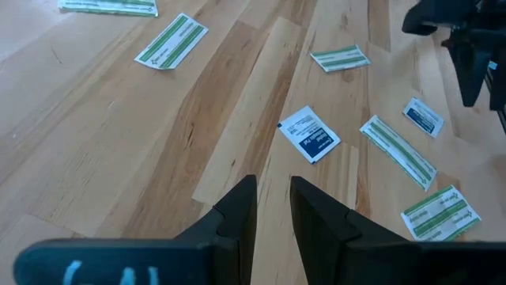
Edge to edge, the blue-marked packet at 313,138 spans 5.0 centimeters.
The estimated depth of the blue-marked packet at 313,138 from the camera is 25.0 centimeters.
